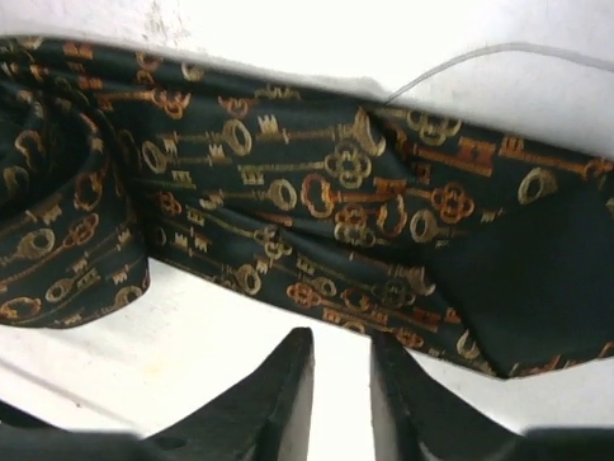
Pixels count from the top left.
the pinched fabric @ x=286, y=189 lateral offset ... left: 1.4 centimetres
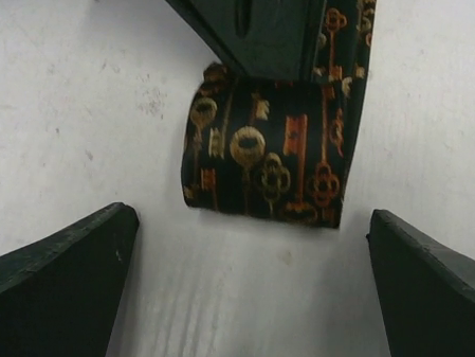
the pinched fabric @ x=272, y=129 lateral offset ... right: 0.7 centimetres
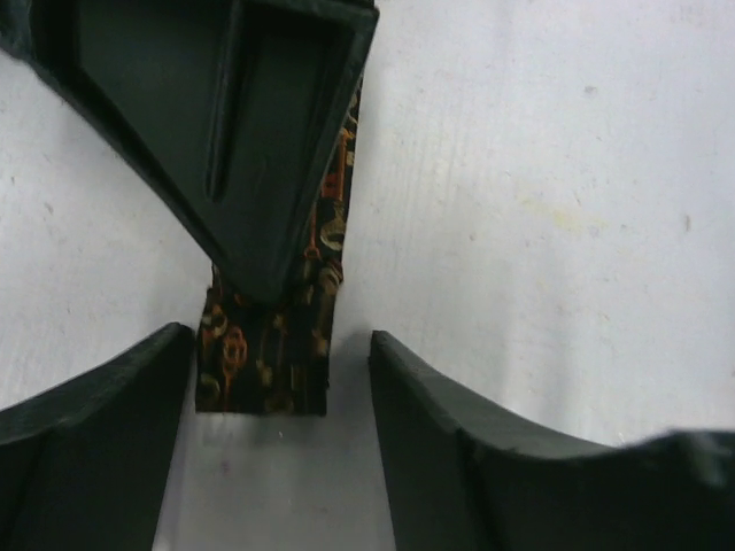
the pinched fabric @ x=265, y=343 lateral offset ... left: 0.3 centimetres
